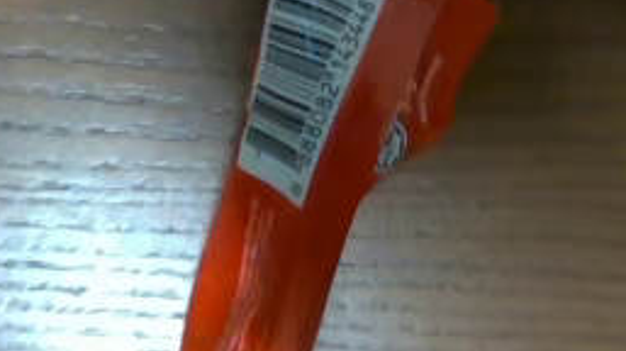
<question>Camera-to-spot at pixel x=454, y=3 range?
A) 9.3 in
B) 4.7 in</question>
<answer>B) 4.7 in</answer>
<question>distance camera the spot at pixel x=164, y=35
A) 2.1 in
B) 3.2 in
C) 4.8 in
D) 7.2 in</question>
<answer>C) 4.8 in</answer>
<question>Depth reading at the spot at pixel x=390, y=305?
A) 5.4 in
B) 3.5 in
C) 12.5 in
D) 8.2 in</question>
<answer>A) 5.4 in</answer>
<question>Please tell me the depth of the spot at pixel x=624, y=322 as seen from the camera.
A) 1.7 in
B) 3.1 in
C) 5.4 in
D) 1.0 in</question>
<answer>C) 5.4 in</answer>
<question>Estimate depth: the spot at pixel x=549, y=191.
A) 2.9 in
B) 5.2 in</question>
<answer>B) 5.2 in</answer>
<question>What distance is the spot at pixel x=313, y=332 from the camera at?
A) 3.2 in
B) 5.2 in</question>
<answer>B) 5.2 in</answer>
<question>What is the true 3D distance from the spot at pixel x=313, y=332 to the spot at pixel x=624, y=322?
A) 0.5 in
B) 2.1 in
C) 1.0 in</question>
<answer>B) 2.1 in</answer>
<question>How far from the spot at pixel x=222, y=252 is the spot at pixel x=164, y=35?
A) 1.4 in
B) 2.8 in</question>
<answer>A) 1.4 in</answer>
